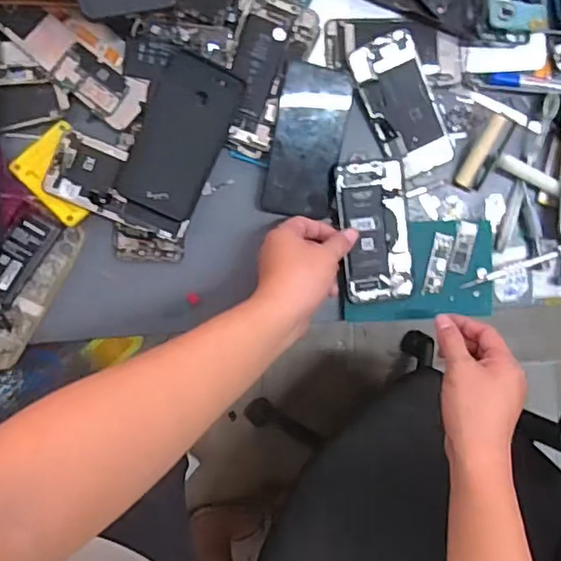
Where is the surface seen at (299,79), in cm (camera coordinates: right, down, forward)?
(1.9, -20.0, 56.9)

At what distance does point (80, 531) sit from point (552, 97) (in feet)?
1.93

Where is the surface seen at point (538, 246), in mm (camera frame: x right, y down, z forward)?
(287, -39, 622)

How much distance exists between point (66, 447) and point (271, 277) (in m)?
0.22

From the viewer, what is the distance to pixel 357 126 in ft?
1.97

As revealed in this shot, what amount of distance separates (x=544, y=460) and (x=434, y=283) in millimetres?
608

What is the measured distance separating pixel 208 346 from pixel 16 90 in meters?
0.33

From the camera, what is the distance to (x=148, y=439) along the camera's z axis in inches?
16.02

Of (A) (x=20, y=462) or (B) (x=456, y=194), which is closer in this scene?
(A) (x=20, y=462)

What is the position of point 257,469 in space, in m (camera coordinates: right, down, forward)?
(-0.048, 0.424, 1.328)

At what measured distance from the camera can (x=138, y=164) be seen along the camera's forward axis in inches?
22.98

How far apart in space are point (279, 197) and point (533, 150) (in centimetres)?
28.4

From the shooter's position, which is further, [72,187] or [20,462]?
[72,187]

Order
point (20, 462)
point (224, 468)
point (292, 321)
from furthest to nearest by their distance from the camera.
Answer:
1. point (224, 468)
2. point (292, 321)
3. point (20, 462)

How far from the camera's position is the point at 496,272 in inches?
23.86

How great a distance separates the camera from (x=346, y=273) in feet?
1.96

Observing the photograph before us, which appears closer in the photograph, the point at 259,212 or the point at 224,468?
the point at 259,212

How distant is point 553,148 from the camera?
2.011 feet

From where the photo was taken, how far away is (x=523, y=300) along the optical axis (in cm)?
63.6

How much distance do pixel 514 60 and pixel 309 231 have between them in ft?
0.96

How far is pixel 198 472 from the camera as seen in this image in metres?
1.33

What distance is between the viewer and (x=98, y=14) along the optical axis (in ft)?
1.55

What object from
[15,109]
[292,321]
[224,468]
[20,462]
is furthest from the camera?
[224,468]
